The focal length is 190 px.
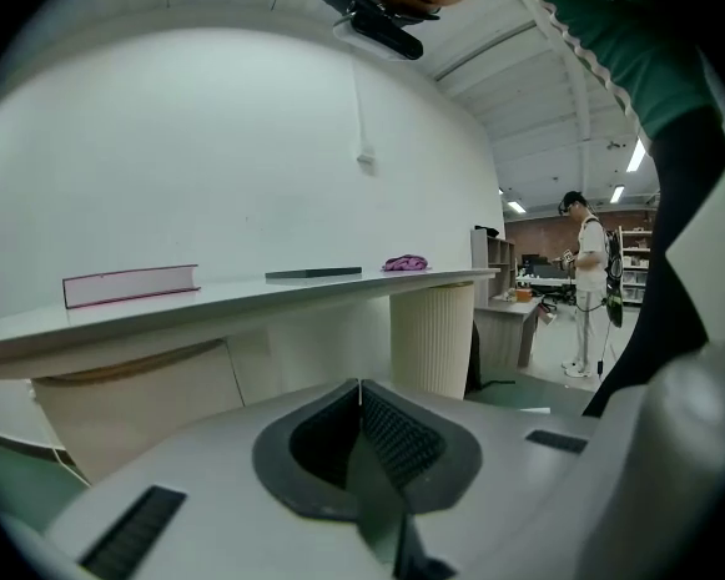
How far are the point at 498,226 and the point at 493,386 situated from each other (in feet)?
5.235

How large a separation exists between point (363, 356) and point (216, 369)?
29.82 inches

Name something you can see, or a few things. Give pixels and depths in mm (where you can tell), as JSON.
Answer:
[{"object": "person", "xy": [593, 283]}, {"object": "pink-edged book", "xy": [131, 283]}, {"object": "white counter", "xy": [206, 307], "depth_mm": 105}]

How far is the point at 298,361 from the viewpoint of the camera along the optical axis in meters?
0.689

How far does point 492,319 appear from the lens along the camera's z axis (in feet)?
4.319

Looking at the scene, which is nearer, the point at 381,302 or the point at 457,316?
the point at 457,316

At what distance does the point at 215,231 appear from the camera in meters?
0.508

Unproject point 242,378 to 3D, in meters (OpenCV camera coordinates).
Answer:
(-0.140, 0.105, 0.187)

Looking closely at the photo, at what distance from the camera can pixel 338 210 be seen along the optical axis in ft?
2.427

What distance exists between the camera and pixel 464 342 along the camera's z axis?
564 millimetres

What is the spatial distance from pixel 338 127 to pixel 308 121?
14.5cm

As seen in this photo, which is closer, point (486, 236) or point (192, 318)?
point (192, 318)

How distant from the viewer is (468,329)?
1.873 feet

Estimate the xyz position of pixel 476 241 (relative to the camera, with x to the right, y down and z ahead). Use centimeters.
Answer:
(87.9, -37.5, 131.9)

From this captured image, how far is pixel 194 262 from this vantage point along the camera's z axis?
0.478m

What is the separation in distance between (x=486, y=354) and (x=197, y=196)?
79.88 inches

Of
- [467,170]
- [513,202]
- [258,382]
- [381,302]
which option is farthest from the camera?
[513,202]

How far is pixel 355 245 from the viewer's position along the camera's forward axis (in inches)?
31.06
